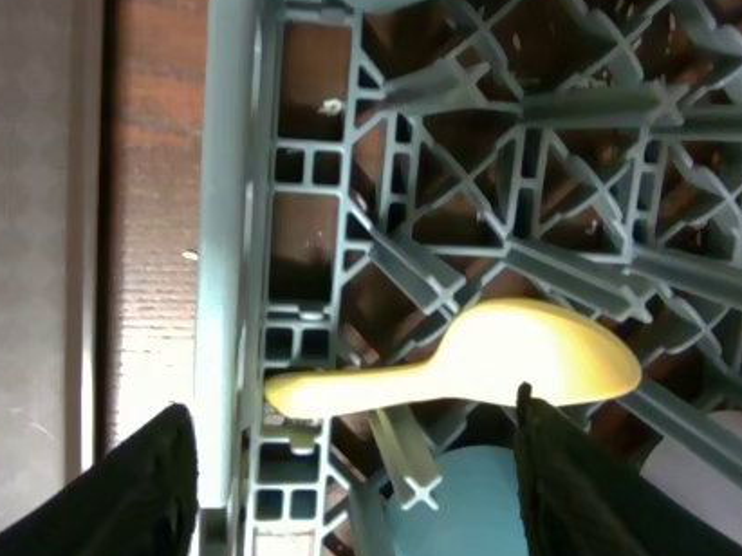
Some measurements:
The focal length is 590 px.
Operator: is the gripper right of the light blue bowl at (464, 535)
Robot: no
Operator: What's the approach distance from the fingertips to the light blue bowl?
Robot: 0.07 m
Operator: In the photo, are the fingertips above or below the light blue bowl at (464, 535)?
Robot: above
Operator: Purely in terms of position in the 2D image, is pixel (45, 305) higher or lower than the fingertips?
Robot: higher
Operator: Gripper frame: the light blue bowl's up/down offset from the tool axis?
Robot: 0.10 m down
